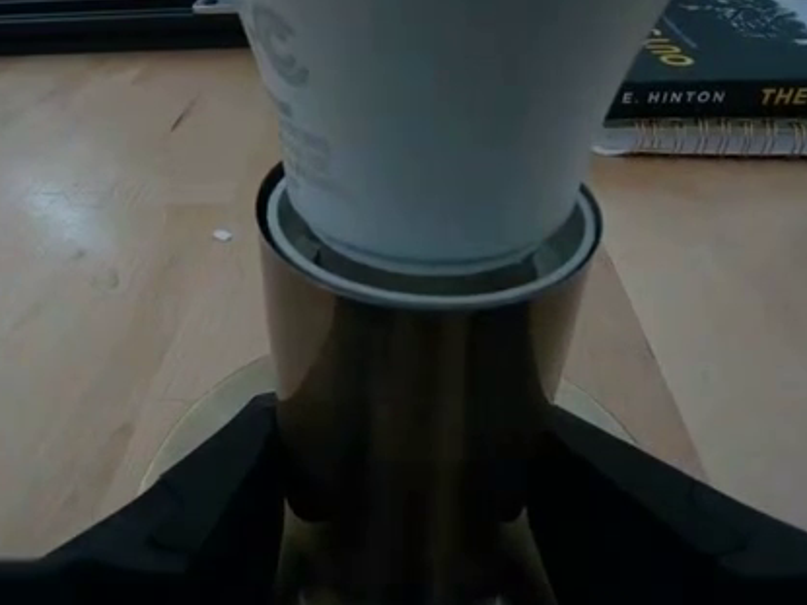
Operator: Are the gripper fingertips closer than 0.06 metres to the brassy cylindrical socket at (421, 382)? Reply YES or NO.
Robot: YES.
